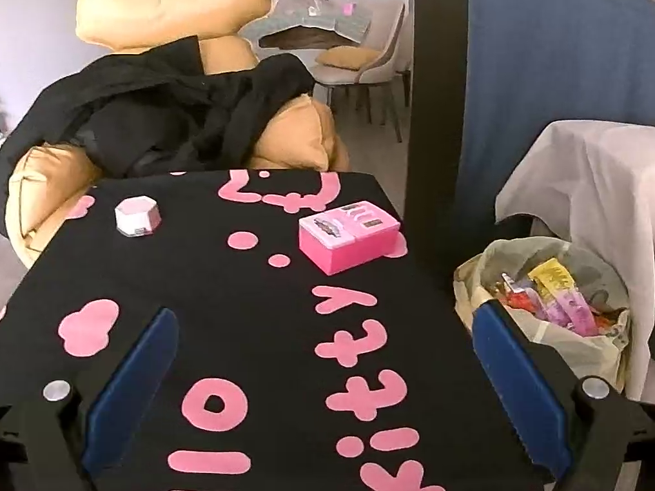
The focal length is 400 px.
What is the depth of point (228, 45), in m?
1.14
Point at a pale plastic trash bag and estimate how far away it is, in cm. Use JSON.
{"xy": [590, 355], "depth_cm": 31.2}
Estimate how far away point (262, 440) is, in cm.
26.9
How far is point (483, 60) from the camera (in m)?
0.58
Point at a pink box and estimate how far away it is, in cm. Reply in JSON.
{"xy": [350, 236], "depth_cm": 46.9}
